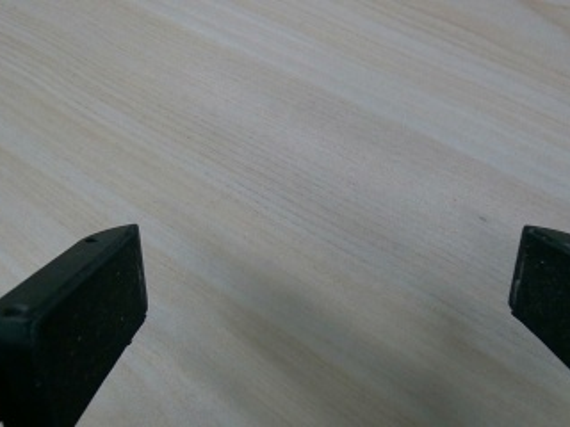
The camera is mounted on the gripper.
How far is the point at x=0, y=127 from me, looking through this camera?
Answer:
6.3 inches.
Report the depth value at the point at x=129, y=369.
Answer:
4.9 inches.
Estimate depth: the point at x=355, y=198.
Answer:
5.1 inches.
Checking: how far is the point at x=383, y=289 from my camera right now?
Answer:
4.7 inches.
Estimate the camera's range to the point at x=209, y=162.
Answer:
5.6 inches.
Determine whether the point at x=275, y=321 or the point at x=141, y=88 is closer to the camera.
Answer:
The point at x=275, y=321.
